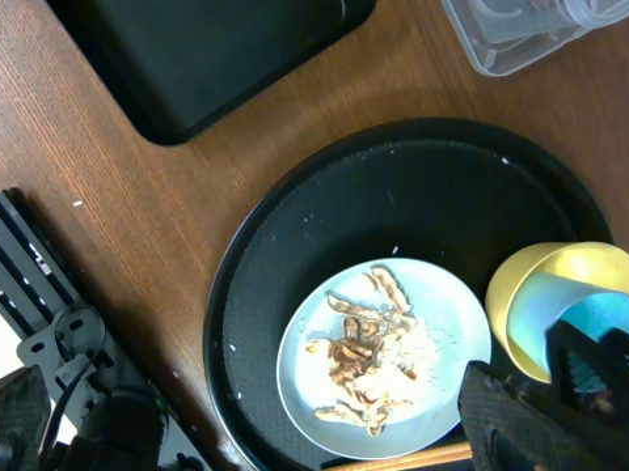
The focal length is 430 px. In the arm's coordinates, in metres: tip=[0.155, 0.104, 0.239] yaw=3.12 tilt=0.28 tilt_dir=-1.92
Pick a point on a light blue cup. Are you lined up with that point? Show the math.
Light blue cup: at (554, 298)
Going straight down, the gripper lands at: (228, 218)
Gap right in the picture ≈ 0.230 m
Gap up in the picture ≈ -0.047 m
Picture right, in the arm's axes = (cos(yaw), sin(yaw)) = (cos(3.12), sin(3.12)) = (-1.000, 0.022)
Picture up, in the arm's axes = (-sin(yaw), cos(yaw)) = (-0.022, -1.000)
Move = gap right × picture right + gap up × picture up = 0.230 × (-1.000, 0.022) + (-0.047) × (-0.022, -1.000) = (-0.229, 0.052) m
Goal = tip + move = (0.155, 0.104) + (-0.229, 0.052) = (-0.074, 0.156) m
Distance to move = √((-0.229)² + 0.052²) = 0.235 m
Lined up (within 0.02 m)? 0.235 ≥ 0.02, so no
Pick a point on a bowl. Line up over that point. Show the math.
Bowl: at (442, 298)
Going straight down, the gripper lands at: (228, 218)
Gap right in the picture ≈ 0.185 m
Gap up in the picture ≈ -0.070 m
Picture right, in the arm's axes = (cos(yaw), sin(yaw)) = (cos(3.12), sin(3.12)) = (-1.000, 0.022)
Picture up, in the arm's axes = (-sin(yaw), cos(yaw)) = (-0.022, -1.000)
Move = gap right × picture right + gap up × picture up = 0.185 × (-1.000, 0.022) + (-0.070) × (-0.022, -1.000) = (-0.183, 0.074) m
Goal = tip + move = (0.155, 0.104) + (-0.183, 0.074) = (-0.028, 0.178) m
Distance to move = √((-0.183)² + 0.074²) = 0.197 m
Lined up before moving (within 0.02 m)? 0.197 ≥ 0.02, so no
